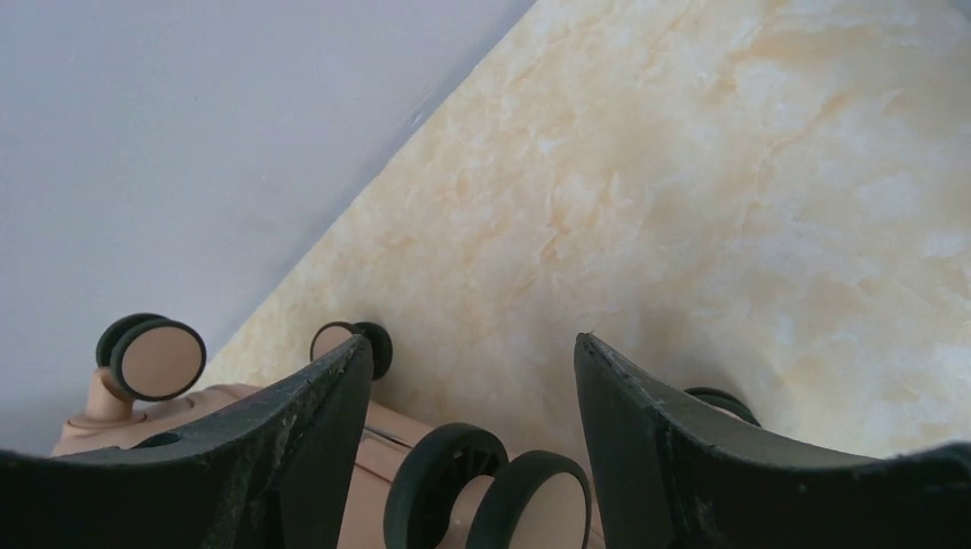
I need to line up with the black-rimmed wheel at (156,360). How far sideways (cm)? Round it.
left: 21 cm

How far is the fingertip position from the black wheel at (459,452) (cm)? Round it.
4 cm

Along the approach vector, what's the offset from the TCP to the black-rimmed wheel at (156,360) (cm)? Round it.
8 cm

